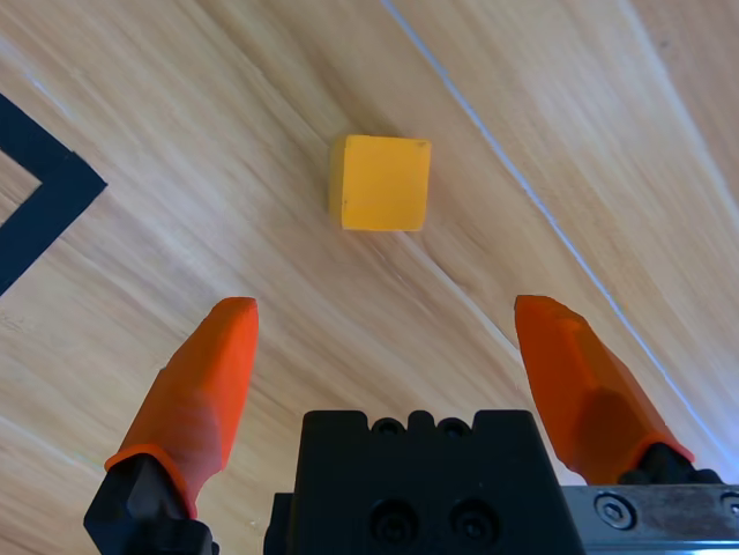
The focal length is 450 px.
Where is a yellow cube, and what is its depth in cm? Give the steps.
Location: (378, 190)
Opposite edges: (376, 231), (381, 137)
Span in pixels = √((381 − 376)² + (231 − 137)²) = 94 px
True span ≈ 4.0 cm
Depth = focal length × true span ÷ span in pixels = 450 × 4.0 ÷ 94 = 19.1 cm
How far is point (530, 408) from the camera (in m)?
0.30
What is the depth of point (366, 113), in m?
0.23
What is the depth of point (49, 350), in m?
0.23
